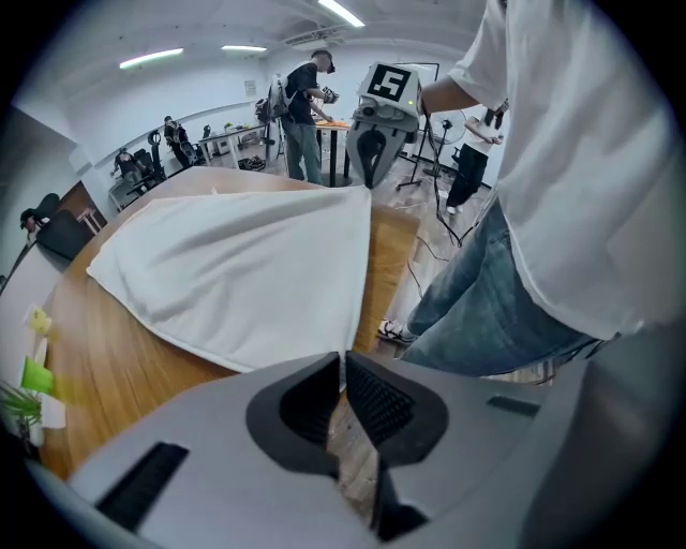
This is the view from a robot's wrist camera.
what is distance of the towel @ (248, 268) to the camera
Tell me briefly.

In camera coordinates, the towel @ (248, 268) has a depth of 0.170 m.

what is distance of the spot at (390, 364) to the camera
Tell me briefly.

In camera coordinates, the spot at (390, 364) has a depth of 0.085 m.

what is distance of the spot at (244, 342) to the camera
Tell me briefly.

In camera coordinates, the spot at (244, 342) has a depth of 0.124 m.

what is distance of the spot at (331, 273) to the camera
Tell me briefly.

In camera coordinates, the spot at (331, 273) has a depth of 0.165 m.

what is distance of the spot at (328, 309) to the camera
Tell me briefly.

In camera coordinates, the spot at (328, 309) has a depth of 0.144 m.

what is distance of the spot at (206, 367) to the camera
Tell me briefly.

In camera coordinates, the spot at (206, 367) has a depth of 0.106 m.

